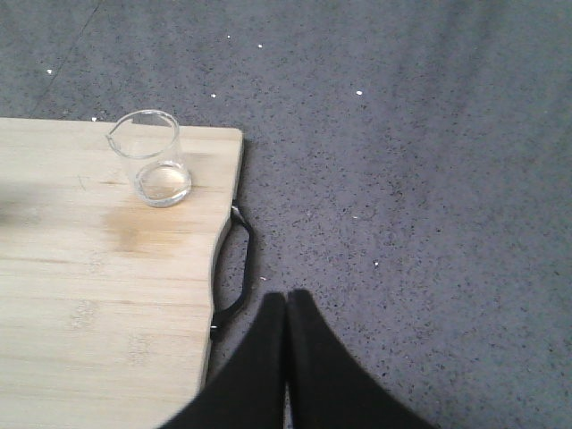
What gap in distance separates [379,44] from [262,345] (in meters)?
0.498

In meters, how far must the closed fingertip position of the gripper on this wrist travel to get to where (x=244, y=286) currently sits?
0.198

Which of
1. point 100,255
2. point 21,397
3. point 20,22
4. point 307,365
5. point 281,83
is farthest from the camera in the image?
point 20,22

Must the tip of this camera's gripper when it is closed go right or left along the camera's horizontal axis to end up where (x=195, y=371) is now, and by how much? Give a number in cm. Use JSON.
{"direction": "left", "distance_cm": 5.8}

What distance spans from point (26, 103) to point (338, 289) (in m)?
0.366

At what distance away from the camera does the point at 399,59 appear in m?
0.503

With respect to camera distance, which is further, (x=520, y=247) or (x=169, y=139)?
(x=520, y=247)

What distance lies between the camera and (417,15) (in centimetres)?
56.0

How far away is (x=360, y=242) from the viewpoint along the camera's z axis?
34.9 cm

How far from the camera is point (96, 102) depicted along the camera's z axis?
1.477 ft

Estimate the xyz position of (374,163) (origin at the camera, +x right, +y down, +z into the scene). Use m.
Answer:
(0.078, -0.038, 0.402)

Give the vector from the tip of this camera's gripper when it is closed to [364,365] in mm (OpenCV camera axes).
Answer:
(49, 74, 173)

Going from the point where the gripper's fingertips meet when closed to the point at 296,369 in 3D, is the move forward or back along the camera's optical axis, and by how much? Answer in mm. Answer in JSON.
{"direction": "back", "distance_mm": 32}

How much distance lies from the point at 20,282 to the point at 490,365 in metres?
0.323

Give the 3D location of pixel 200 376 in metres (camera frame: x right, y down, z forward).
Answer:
(-0.054, 0.104, 0.268)

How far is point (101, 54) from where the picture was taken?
50.1 cm

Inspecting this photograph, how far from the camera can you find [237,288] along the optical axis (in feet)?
1.060

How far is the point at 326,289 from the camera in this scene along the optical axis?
1.062 ft

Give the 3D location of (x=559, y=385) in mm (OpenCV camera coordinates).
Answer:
(174, 117, 284)

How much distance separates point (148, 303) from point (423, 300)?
0.634 ft

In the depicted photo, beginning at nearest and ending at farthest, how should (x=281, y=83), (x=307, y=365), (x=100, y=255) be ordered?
(x=307, y=365), (x=100, y=255), (x=281, y=83)

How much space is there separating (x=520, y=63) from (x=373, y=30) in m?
0.172

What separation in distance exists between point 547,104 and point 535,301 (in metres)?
0.237

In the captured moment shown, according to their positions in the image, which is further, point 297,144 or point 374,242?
point 297,144

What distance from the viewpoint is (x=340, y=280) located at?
328 mm

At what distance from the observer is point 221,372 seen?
78mm

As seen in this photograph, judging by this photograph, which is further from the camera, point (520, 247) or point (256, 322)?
point (520, 247)
